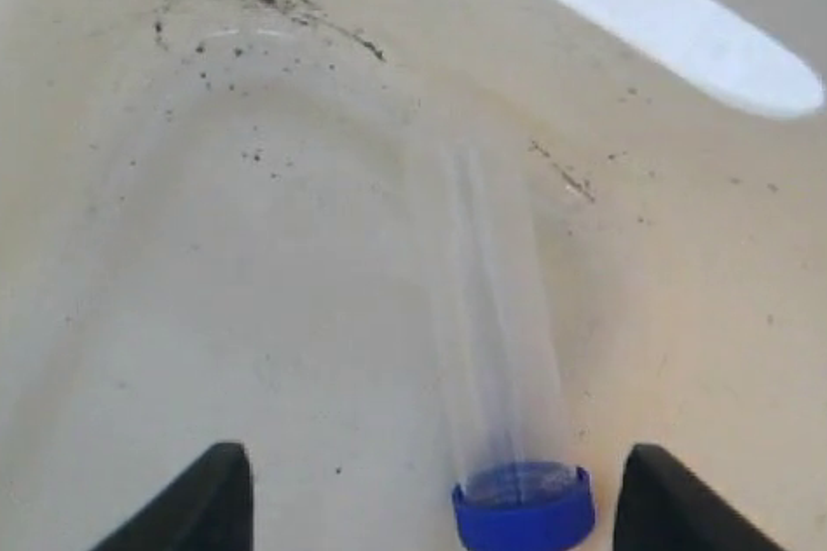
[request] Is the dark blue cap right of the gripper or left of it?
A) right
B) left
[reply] A
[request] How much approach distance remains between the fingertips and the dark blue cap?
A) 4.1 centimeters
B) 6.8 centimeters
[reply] B
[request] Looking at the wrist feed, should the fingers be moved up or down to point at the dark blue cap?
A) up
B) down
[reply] B
